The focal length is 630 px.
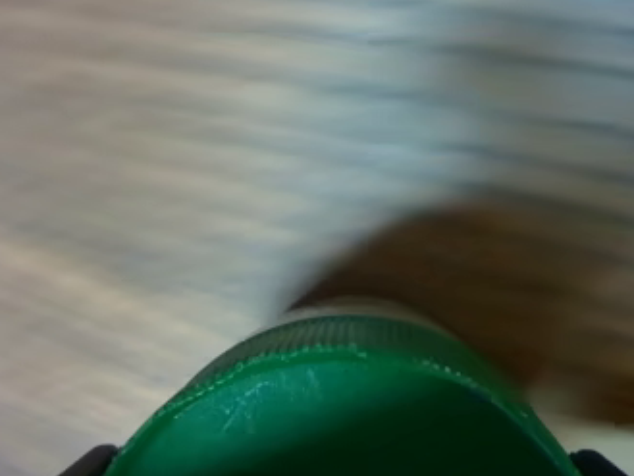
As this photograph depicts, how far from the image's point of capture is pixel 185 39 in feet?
0.500

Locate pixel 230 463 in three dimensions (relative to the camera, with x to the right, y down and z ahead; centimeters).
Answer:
(-1.0, 2.7, 7.6)

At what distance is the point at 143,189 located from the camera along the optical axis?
0.165 m

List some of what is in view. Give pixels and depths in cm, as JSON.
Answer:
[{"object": "small bottle", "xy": [330, 440], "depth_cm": 7.4}]

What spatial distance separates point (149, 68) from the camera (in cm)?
15.7

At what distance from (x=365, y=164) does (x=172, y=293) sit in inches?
2.51

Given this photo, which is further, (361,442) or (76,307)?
(76,307)

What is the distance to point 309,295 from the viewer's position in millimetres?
159

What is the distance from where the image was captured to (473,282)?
0.481ft

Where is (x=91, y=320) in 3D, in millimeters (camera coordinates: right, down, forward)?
(-63, 23, 180)

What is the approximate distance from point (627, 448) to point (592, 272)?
4.3cm

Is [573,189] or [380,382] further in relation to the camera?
[573,189]

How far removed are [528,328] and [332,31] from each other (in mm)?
83

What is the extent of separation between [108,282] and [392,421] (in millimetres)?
121

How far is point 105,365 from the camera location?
18.2 centimetres

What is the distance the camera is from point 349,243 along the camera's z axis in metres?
0.153

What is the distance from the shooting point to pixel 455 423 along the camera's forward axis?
7.3 centimetres

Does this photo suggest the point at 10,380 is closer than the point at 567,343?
No
